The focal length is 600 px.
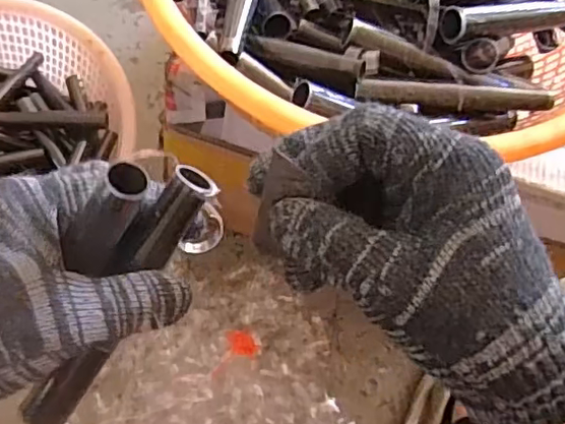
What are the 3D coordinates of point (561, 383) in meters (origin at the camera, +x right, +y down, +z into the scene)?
(0.090, 0.056, 0.213)

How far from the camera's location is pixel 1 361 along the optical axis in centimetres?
20.6

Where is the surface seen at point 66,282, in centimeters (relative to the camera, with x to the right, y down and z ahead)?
(-8.3, 2.7, 22.2)

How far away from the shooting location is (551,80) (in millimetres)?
538

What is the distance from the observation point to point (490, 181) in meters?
0.218

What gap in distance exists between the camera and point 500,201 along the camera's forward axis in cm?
21.8

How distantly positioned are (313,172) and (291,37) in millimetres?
290

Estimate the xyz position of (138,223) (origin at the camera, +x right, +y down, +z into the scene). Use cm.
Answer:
(-6.0, 0.5, 24.1)

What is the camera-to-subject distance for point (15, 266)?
213 millimetres

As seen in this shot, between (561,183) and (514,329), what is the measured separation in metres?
0.389

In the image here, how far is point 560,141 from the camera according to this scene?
1.363 ft

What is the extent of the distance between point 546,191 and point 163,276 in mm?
420

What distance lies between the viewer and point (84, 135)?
752mm

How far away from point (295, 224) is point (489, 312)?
7.2 cm

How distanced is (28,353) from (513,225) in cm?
17.7

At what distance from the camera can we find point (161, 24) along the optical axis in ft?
1.346

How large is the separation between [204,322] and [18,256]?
510 millimetres

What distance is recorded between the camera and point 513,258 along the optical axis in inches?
8.46
